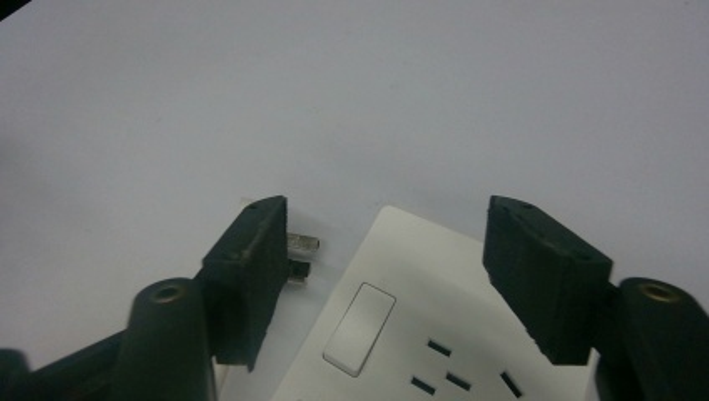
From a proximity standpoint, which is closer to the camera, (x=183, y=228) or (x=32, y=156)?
(x=183, y=228)

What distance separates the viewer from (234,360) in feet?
0.230

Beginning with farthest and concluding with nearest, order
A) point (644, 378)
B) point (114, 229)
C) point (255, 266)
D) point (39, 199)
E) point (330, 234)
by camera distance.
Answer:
point (39, 199) → point (114, 229) → point (330, 234) → point (255, 266) → point (644, 378)

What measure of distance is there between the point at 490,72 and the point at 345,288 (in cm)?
15.5

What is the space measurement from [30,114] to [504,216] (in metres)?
0.324

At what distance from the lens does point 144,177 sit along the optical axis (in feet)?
0.687

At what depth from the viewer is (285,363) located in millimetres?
145

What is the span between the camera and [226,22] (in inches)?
11.02

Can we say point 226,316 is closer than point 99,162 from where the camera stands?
Yes

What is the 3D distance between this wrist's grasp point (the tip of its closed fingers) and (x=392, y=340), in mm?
41

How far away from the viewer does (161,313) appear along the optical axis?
61 millimetres

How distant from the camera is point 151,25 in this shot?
0.972 ft

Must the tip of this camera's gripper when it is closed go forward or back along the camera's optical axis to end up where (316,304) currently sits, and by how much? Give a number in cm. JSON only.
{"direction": "forward", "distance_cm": 4.3}

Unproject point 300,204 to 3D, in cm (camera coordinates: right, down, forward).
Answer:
(-2.7, 0.2, 18.3)

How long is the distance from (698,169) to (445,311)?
138 mm

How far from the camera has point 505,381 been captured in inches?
4.32

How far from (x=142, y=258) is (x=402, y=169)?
0.137 metres

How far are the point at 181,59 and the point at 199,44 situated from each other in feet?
0.061

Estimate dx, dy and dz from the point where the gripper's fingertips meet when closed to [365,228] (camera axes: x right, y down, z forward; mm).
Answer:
(-3, 7, 58)

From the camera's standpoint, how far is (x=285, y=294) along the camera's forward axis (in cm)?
16.0

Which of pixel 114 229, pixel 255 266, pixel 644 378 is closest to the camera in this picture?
pixel 644 378

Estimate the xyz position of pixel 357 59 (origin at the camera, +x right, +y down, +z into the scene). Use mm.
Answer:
(2, -90, 233)

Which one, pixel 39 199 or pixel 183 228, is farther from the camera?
pixel 39 199

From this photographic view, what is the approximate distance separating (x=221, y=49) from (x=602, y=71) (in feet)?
0.802

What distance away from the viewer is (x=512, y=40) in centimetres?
22.0

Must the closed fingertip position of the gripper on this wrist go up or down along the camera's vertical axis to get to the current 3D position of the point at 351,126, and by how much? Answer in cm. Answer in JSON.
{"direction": "up", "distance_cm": 4.8}

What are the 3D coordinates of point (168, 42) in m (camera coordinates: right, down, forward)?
(-0.143, -0.122, 0.279)
